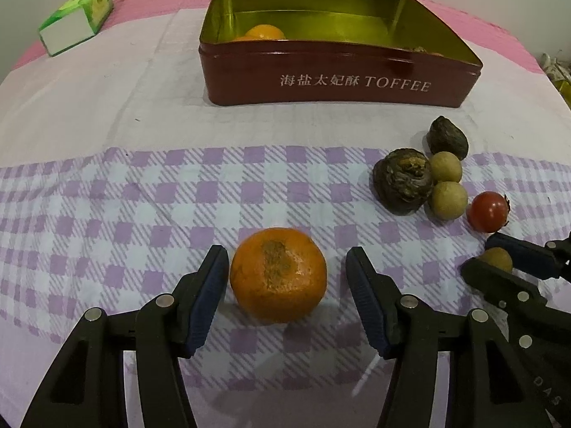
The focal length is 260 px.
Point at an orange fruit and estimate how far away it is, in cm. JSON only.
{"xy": [279, 267], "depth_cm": 9.5}
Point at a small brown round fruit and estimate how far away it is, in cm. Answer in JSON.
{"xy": [498, 258], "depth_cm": 10.8}
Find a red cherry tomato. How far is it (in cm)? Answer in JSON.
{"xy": [489, 209], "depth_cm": 12.2}
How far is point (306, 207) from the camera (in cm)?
14.1
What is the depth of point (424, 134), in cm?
17.5
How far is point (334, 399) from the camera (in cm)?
9.1
